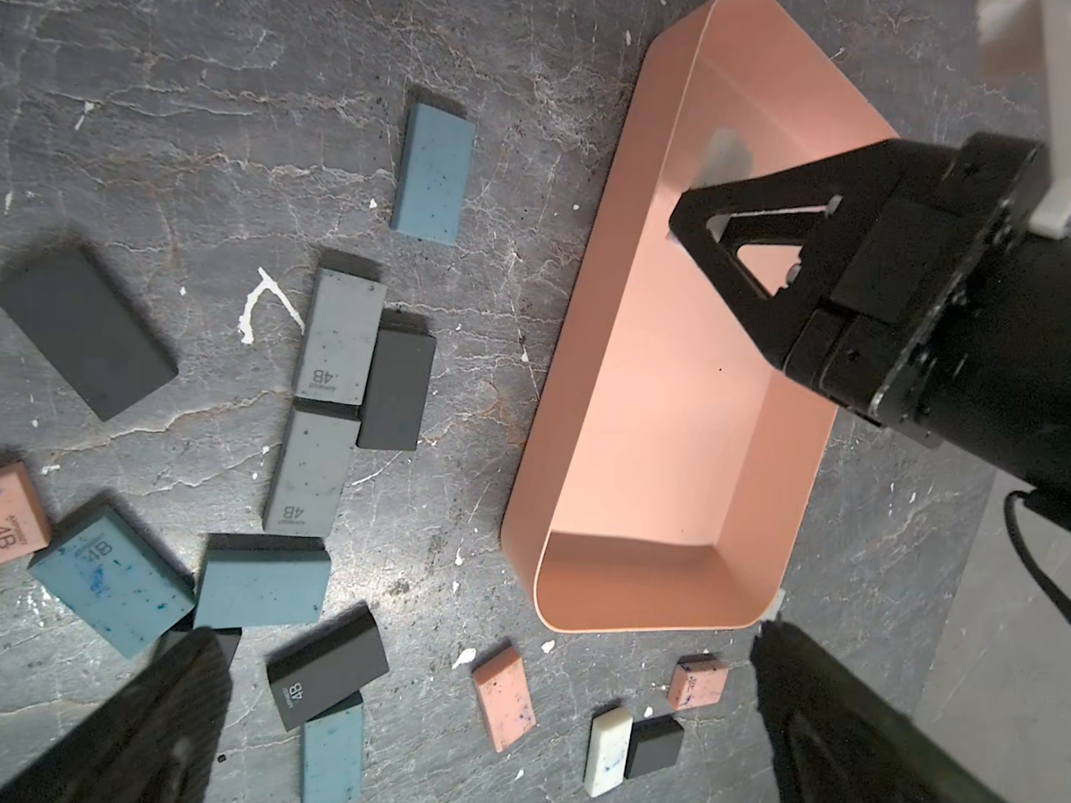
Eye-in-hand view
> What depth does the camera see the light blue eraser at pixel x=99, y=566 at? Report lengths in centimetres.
17.1cm or so.
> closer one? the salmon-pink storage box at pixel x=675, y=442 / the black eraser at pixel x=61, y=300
It looks like the black eraser is nearer.
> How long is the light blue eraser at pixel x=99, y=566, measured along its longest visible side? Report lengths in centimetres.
I make the light blue eraser at pixel x=99, y=566 about 4.4cm.
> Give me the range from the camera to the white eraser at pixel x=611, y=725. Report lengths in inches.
Looks like 12.4in.
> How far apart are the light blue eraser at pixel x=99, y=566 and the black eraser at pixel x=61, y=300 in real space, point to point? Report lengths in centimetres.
Around 7.9cm.
